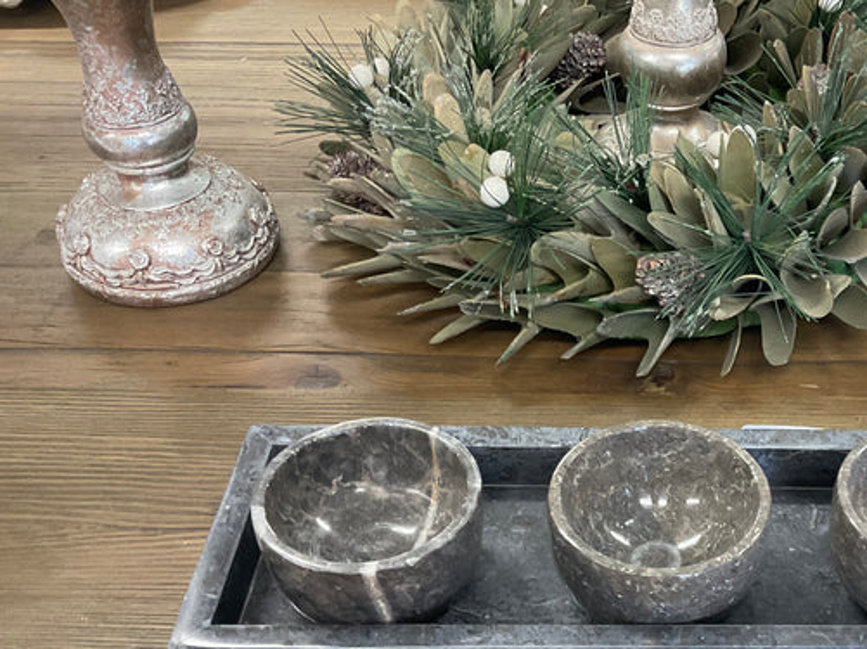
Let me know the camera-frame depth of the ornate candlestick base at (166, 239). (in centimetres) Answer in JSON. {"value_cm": 86.2}
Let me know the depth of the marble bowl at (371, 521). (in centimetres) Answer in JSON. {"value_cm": 70.3}
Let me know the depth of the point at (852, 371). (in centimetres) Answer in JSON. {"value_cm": 84.6}
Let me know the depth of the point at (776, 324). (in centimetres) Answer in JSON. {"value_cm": 81.9}
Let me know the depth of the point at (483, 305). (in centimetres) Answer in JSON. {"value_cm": 83.5}
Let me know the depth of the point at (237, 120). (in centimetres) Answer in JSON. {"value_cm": 105.2}
